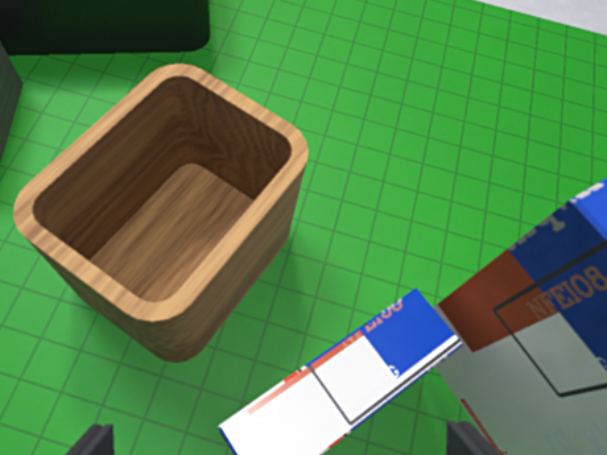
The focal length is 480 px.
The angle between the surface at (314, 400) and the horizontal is 0°.
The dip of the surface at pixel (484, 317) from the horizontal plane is 90°.
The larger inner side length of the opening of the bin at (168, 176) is 0.070 metres.
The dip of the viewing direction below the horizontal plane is 62°.
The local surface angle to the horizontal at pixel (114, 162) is 90°.
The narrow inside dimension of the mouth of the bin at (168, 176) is 0.052 metres.
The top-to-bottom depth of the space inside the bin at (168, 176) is 0.052 metres.
